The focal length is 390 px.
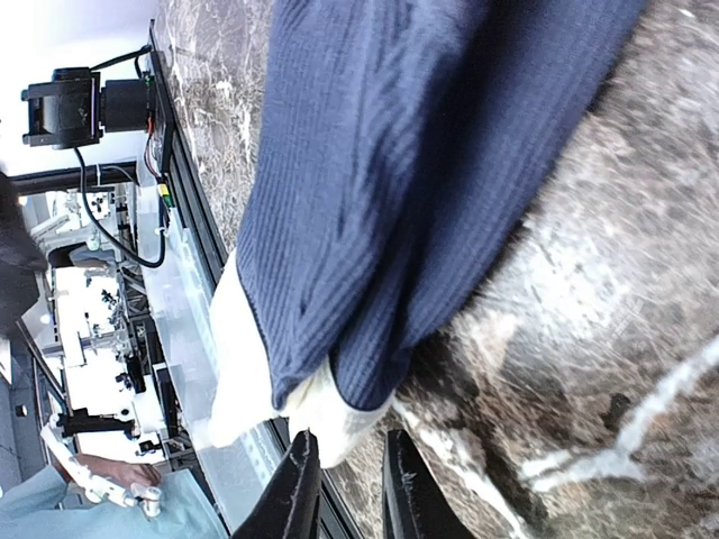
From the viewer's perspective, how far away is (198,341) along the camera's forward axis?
0.348m

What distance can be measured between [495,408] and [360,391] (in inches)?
1.33

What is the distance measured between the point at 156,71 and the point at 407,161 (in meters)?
0.445

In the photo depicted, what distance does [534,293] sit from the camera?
73 mm

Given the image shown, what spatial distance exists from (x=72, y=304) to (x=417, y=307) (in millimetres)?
3692

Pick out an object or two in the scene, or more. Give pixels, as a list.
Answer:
- navy cloth [427,170]
- waistband [242,371]

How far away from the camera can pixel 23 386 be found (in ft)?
8.772

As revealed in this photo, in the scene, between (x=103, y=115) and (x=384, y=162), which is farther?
(x=103, y=115)

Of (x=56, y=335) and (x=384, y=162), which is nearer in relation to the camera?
(x=384, y=162)

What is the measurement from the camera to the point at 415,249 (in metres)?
0.077

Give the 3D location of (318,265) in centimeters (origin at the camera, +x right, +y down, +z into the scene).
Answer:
(-0.6, -0.1, 7.6)

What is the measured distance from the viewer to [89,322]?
285.7 cm

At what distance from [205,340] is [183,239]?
0.092 meters

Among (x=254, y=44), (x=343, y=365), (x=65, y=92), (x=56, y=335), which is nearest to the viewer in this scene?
(x=343, y=365)

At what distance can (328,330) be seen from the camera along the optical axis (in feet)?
0.267

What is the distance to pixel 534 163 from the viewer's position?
0.209 feet

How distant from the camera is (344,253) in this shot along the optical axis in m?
0.071

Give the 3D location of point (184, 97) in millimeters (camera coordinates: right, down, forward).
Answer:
(-141, -148, 288)
